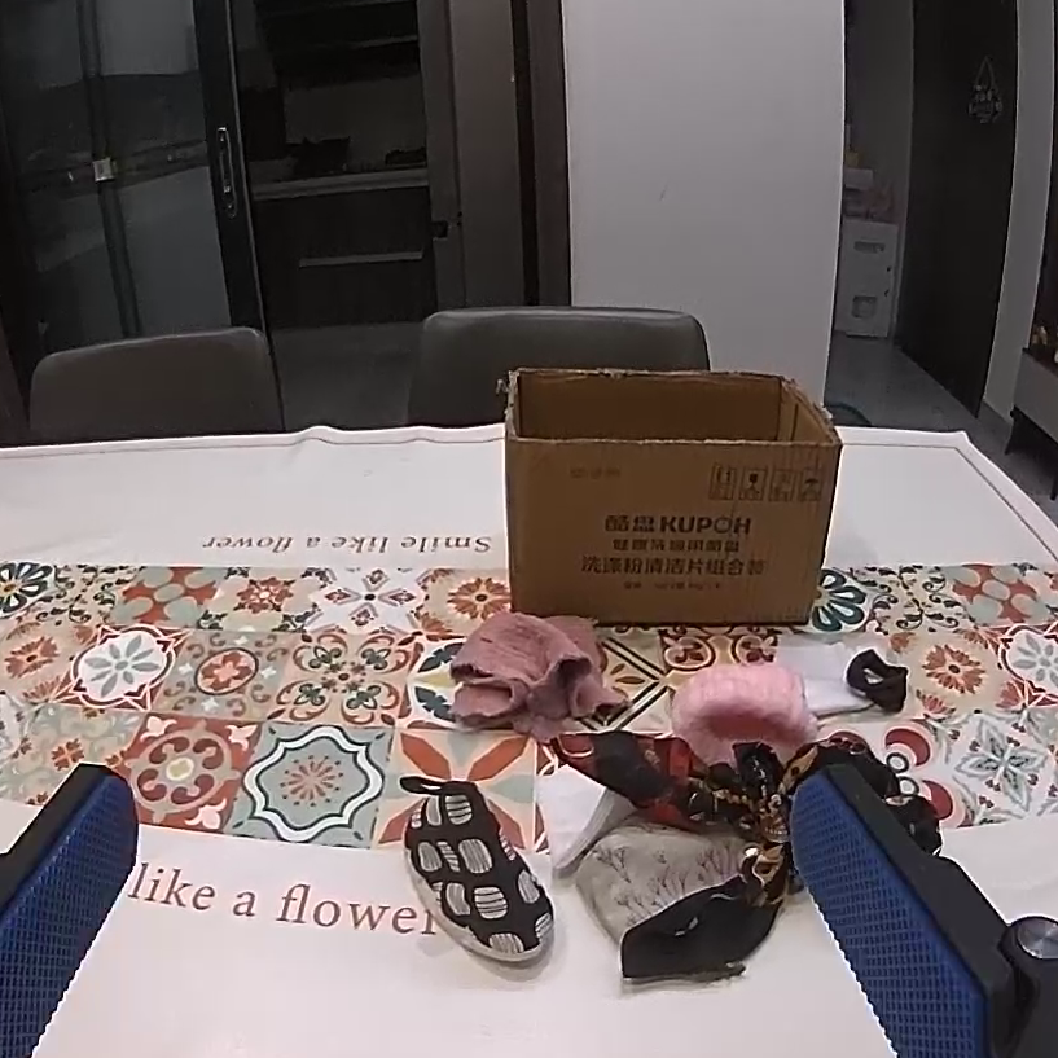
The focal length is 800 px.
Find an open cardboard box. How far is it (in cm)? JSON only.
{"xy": [668, 494], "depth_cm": 51.6}
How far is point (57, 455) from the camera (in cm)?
94.4
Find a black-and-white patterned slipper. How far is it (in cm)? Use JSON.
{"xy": [479, 869], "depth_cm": 34.6}
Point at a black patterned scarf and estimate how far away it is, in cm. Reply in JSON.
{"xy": [714, 791], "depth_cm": 38.8}
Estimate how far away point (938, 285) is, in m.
2.91
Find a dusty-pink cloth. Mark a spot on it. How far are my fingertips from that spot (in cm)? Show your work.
Where the fingertips would meet: at (461, 752), depth ≈ 13.1 cm
Dusty-pink cloth: at (532, 668), depth ≈ 50.5 cm
Forward = object depth - fingertip depth = 50.5 - 13.1 = 37.4 cm
Right of the fingertips ≈ 4.5 cm
Down from the fingertips ≈ 4.4 cm
Straight-line distance = √(forward² + right² + down²) = √(37.4² + 4.5² + 4.4²) = 37.9 cm
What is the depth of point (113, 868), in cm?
10.2
